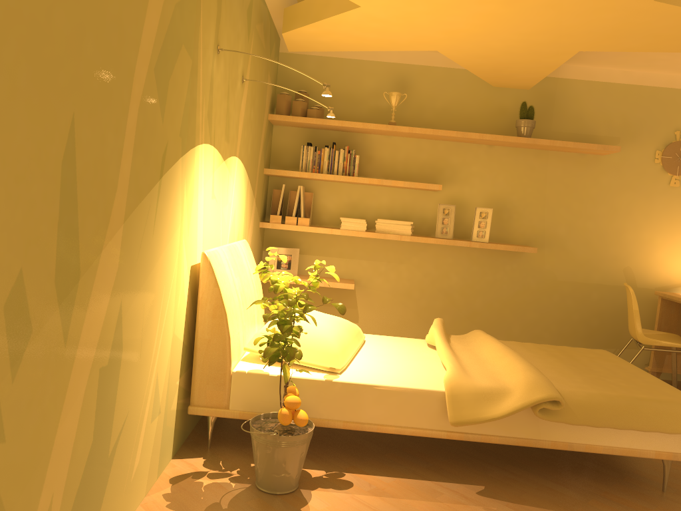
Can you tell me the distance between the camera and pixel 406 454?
111 inches

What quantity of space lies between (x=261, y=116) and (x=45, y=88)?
9.35 feet

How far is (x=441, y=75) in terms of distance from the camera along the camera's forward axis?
15.1 feet

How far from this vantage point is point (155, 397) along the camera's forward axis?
2213 millimetres

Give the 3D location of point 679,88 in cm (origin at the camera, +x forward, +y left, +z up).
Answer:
(459, -264, 130)

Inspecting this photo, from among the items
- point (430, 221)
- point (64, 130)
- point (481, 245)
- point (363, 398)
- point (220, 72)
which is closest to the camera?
point (64, 130)

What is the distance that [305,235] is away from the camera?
4719 millimetres

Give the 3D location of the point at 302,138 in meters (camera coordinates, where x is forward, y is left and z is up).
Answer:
(4.66, 0.30, 0.92)

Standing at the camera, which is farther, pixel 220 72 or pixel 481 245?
pixel 481 245

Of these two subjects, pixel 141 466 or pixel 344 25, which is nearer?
pixel 141 466

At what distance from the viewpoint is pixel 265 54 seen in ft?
12.9

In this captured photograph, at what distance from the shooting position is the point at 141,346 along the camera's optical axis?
6.56 ft

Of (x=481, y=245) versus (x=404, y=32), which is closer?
(x=404, y=32)

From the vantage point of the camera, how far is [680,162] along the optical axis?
461cm

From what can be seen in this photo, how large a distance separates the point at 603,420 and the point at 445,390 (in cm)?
68

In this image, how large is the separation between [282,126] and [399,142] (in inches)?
36.5

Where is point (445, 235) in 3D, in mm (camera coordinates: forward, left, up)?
(4531, -805, 156)

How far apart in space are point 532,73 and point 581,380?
7.13 ft

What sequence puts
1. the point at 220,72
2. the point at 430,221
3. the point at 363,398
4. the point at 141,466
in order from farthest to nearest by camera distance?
the point at 430,221 → the point at 220,72 → the point at 363,398 → the point at 141,466

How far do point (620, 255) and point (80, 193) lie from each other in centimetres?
434

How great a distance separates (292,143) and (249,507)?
3073mm

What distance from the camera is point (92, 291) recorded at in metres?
1.56

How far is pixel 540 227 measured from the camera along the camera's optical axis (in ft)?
15.4
